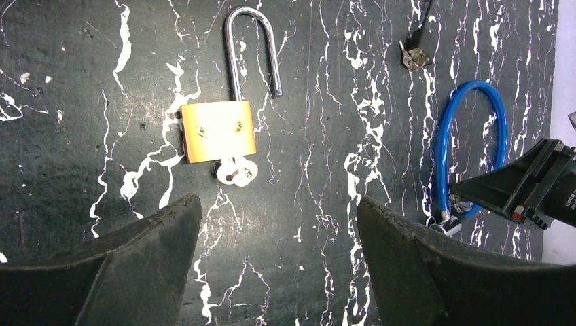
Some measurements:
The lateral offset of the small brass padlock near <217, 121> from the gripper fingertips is 2.0 in to the left.
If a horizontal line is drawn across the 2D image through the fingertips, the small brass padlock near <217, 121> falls above it.
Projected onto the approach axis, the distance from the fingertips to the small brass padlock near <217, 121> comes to 3.7 in.
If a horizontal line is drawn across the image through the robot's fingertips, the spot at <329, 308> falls below it.
